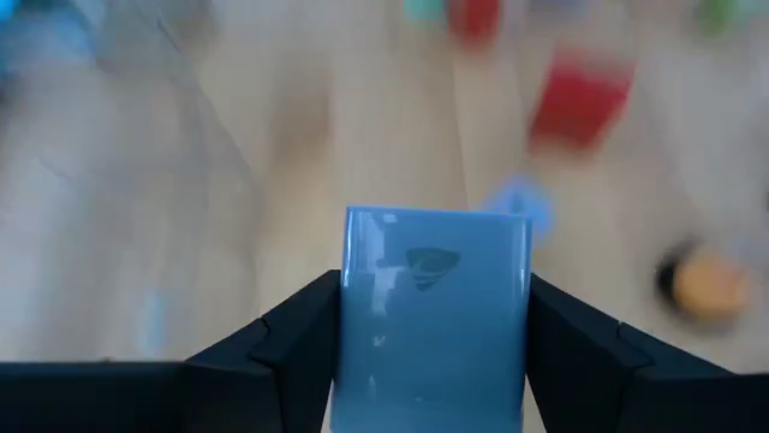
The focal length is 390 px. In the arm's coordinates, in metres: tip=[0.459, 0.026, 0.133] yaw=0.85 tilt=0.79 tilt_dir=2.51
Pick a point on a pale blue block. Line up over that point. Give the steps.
Pale blue block: at (435, 314)
Where the gripper would land: (423, 288)
Gap right in the picture ≈ 0.003 m
Gap up in the picture ≈ -0.011 m
Picture right, in the arm's axes = (cos(yaw), sin(yaw)) = (cos(0.85), sin(0.85)) = (0.660, 0.751)
Picture up, in the arm's axes = (-sin(yaw), cos(yaw)) = (-0.751, 0.660)
Move = gap right * picture right + gap up * picture up = 0.003 * (0.660, 0.751) + (-0.011) * (-0.751, 0.660) = (0.010, -0.005) m
Goal = tip + move = (0.459, 0.026) + (0.010, -0.005) = (0.469, 0.021) m
Length of the move = sqrt(0.010^2 + (-0.005)^2) = 0.011 m
Already lined up (within 0.02 m)? 0.011 < 0.02, so yes
